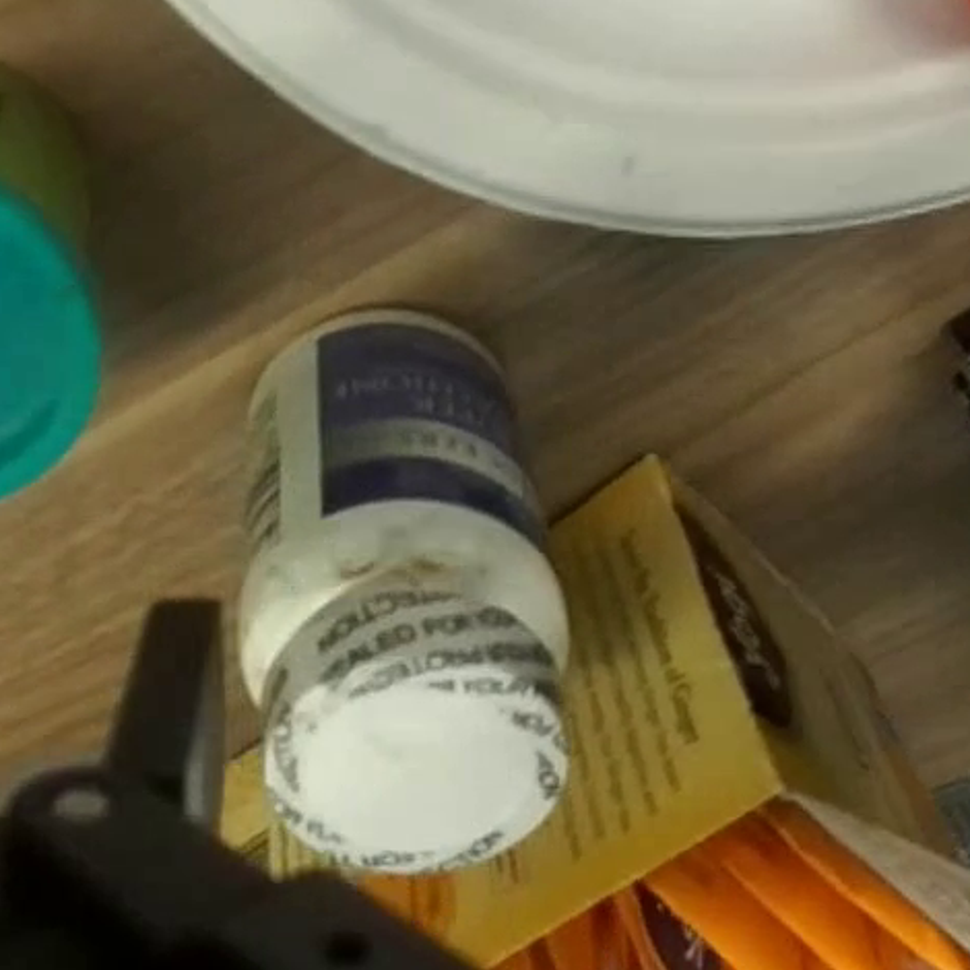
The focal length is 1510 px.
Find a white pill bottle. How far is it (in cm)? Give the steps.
Pixel: (399, 589)
Endpoints: (242, 592), (560, 592)
Span in the image = 560 - 242 = 318 px
Physical span ~ 4.3 cm
Depth = focal length * physical span / span in the image = 1510 * 4.3 / 318 = 20.4 cm
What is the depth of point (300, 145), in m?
0.234
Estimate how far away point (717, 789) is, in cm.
20.8
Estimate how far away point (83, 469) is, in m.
0.266
